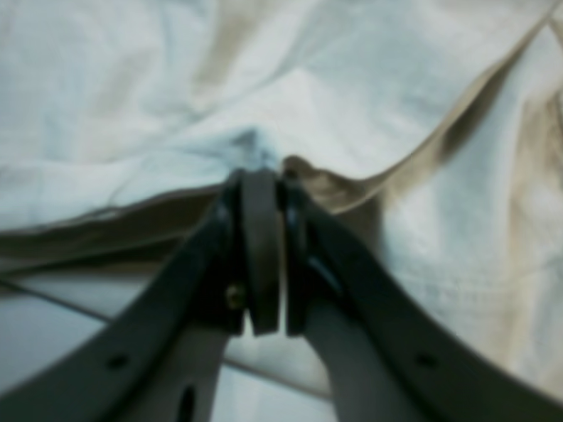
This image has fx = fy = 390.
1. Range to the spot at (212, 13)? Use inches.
Approximately 7.3 inches
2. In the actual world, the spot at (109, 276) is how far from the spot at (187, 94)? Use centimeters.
Approximately 8.7 centimeters
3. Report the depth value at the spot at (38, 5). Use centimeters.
Approximately 19.8 centimeters
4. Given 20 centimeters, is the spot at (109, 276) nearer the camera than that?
Yes
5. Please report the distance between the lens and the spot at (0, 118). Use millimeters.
Approximately 186 millimeters
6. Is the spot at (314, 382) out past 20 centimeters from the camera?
No
